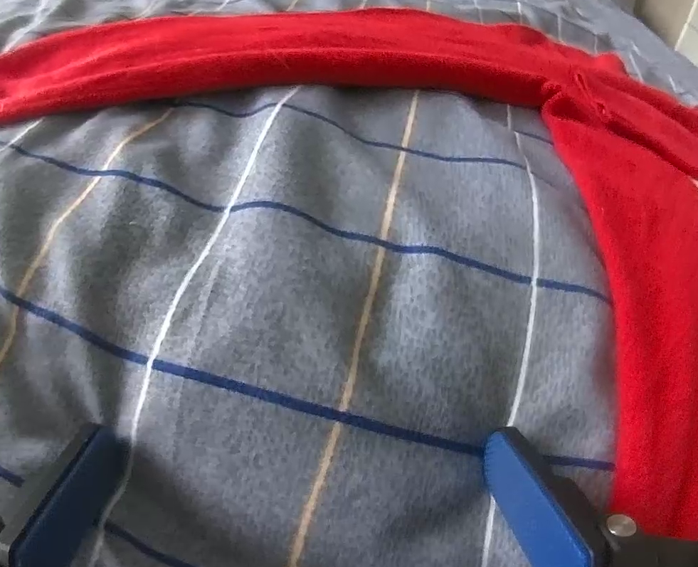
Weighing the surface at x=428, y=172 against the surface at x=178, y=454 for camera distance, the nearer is the surface at x=178, y=454.
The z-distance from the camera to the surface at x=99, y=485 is 0.074 meters.
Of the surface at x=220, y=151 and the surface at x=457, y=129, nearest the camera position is the surface at x=220, y=151.
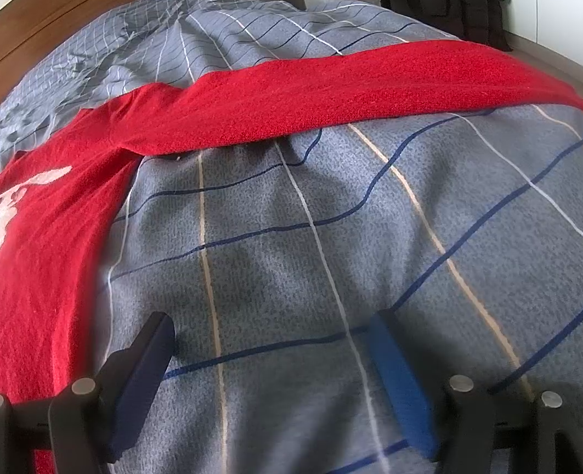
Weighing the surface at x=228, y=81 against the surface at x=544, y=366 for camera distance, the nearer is the surface at x=544, y=366.
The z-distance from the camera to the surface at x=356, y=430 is 0.082 meters.
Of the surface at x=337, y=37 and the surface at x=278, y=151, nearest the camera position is the surface at x=278, y=151.
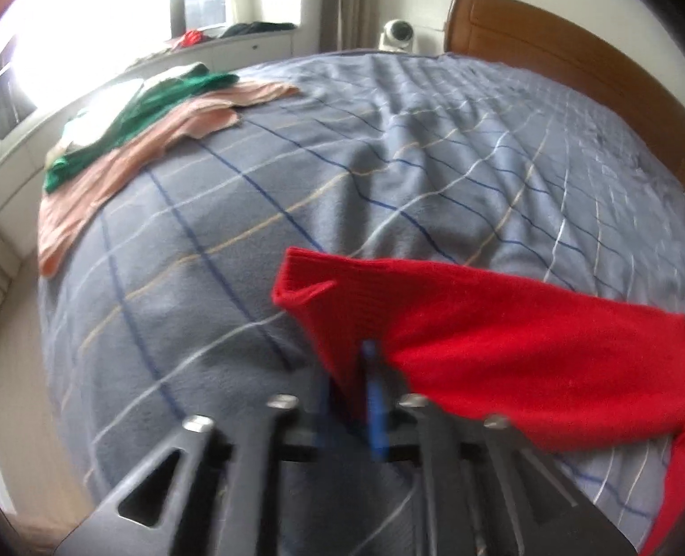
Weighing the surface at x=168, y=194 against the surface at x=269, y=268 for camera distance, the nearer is the surface at x=269, y=268.
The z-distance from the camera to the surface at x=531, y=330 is 0.105 meters.
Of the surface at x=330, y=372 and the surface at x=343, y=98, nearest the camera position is the surface at x=330, y=372.
